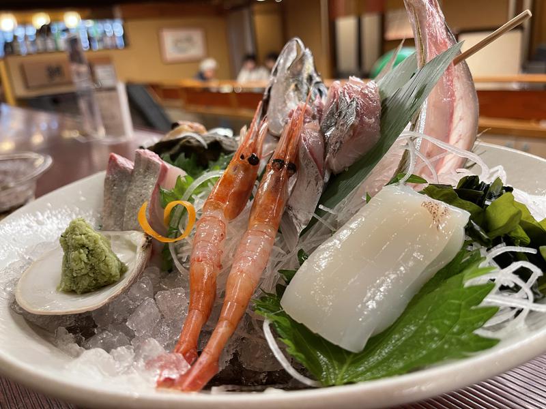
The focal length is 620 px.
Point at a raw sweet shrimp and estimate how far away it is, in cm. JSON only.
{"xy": [250, 251], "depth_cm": 24.9}
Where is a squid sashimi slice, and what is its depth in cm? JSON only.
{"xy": [375, 266], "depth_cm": 21.8}
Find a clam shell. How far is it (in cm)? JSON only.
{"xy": [65, 303], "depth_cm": 24.5}
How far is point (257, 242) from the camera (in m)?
0.254
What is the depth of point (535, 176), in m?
0.313
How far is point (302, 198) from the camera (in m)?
0.277
